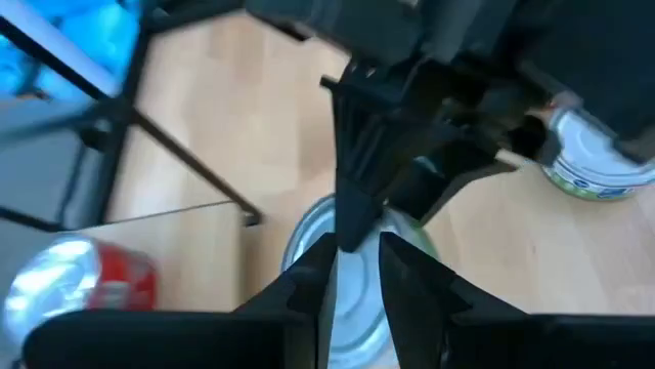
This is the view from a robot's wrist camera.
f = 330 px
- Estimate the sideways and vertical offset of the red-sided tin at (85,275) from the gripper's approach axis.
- The gripper should go 18.6 centimetres left and 8.4 centimetres down.
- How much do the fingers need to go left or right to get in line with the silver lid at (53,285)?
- Approximately 21.3 centimetres left.
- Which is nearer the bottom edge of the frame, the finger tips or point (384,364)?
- Point (384,364) is closer to the bottom edge than the finger tips.
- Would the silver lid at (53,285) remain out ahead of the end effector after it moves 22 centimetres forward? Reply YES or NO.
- NO
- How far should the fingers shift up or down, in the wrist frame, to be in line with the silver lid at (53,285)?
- Should be 9.4 centimetres down.
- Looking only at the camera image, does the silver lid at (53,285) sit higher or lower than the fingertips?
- The silver lid at (53,285) is lower in the camera image.
